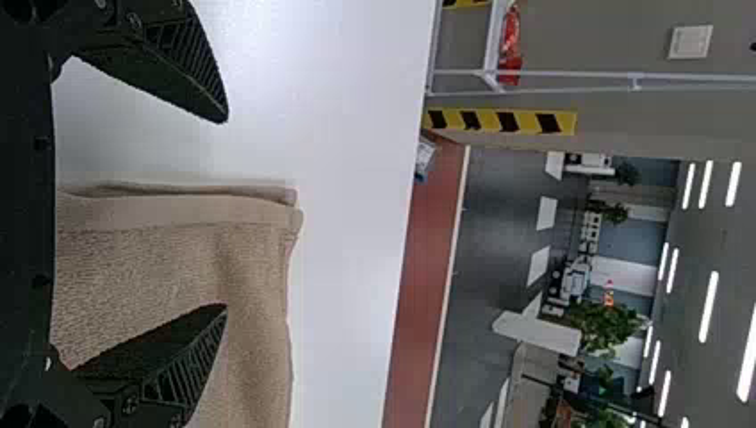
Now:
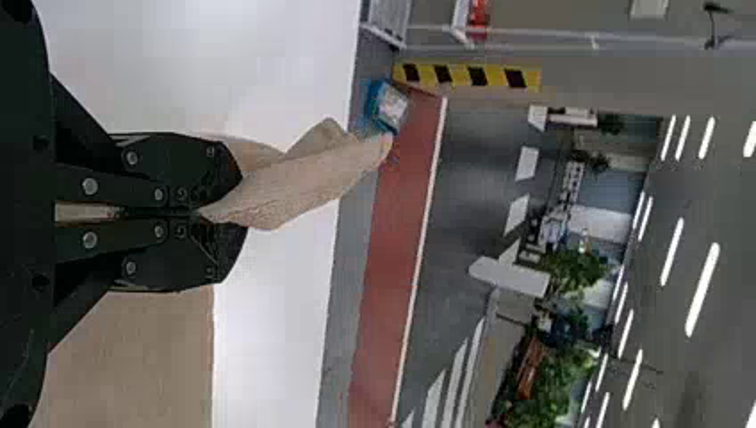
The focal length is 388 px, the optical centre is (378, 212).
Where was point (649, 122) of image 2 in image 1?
[665, 171]
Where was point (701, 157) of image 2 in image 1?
[728, 206]
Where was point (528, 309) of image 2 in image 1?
[553, 367]
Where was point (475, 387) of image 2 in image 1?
out of view
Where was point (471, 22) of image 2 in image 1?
[502, 66]
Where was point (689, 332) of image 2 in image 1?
[743, 396]
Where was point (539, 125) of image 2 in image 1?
[556, 175]
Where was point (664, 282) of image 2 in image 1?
[703, 339]
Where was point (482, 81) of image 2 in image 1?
[512, 126]
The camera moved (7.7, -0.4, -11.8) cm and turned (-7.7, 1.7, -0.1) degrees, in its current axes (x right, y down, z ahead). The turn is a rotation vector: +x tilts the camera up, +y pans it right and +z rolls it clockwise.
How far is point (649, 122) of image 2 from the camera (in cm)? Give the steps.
Match in image 1: (665, 171)
Lens distortion: small
With the camera's turn undone = (665, 171) rotated by (7.7, -1.7, 0.1) degrees = (654, 119)
Parallax in x = 654 − 649 = 5 px, too small to triangulate
Estimated depth ≈ 1148.7 cm
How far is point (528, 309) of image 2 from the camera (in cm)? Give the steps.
Match in image 1: (553, 367)
Lens distortion: small
With the camera's turn undone = (553, 367) rotated by (7.7, -1.7, 0.1) degrees = (532, 308)
Parallax in x = 532 − 528 = 4 px, too small to triangulate
Estimated depth ≈ 702.6 cm
